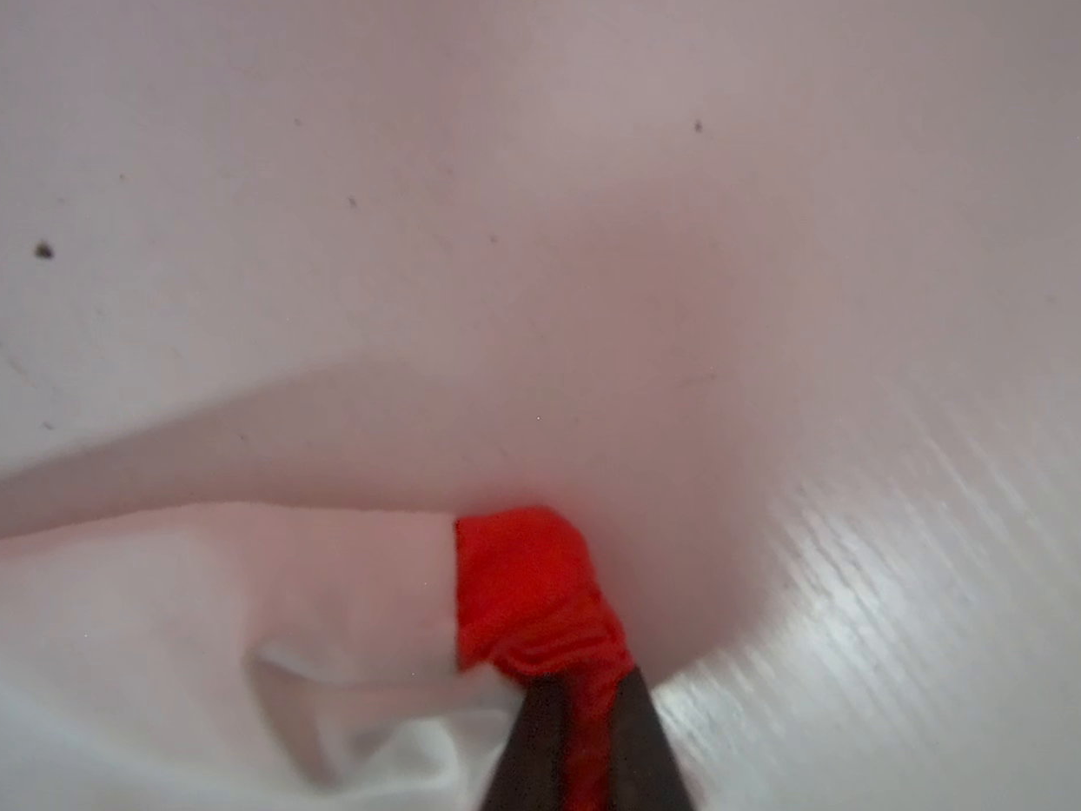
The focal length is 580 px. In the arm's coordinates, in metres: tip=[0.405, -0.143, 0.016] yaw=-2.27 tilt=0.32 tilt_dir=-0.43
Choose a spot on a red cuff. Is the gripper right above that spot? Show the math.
Red cuff: pixel (535, 617)
Where the gripper would land: (601, 699)
Gap right in the image ≈ -0.009 m
Gap up in the image ≈ 0.019 m
Image right, in the arm's axes = (cos(yaw), sin(yaw)) = (cos(-2.27), sin(-2.27)) = (-0.644, -0.765)
Image up, in the arm's axes = (-sin(yaw), cos(yaw)) = (0.765, -0.644)
Move = gap right · image right + gap up · image up = -0.009 · (-0.644, -0.765) + 0.019 · (0.765, -0.644) = (0.020, -0.005) m
New position = tip + move = (0.405, -0.143) + (0.020, -0.005) = (0.425, -0.148) m
Length of the move = √(0.020² + (-0.005)²) = 0.021 m
Lined up (within 0.02 m)? 0.021 ≥ 0.02, so no
